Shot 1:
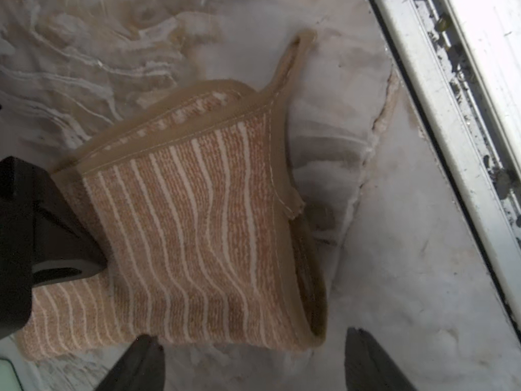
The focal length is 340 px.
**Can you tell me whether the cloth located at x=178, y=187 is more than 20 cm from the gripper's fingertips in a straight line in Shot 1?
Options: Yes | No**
No

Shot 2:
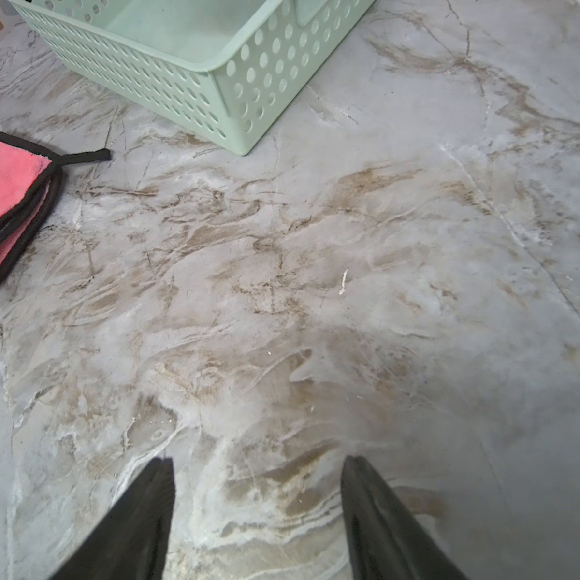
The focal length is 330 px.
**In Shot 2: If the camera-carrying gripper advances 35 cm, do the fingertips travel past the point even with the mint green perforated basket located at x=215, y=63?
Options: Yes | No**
Yes

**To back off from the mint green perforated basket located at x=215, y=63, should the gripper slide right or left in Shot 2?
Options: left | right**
right

